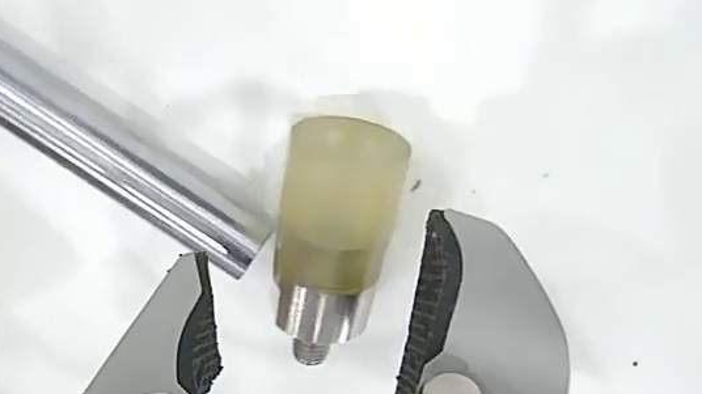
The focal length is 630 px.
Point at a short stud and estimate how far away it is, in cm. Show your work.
Location: (333, 221)
Edge pixels: (275, 231), (388, 249)
Size in pixels = sqrt((388 - 275)^2 + (249 - 231)^2) = 114 px
True size: about 2.4 cm
Depth = focal length * true size / size in pixels = 630 * 2.4 / 114 = 13.3 cm
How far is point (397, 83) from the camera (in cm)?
13.2
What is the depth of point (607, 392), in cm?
15.9
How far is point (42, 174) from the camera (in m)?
0.169
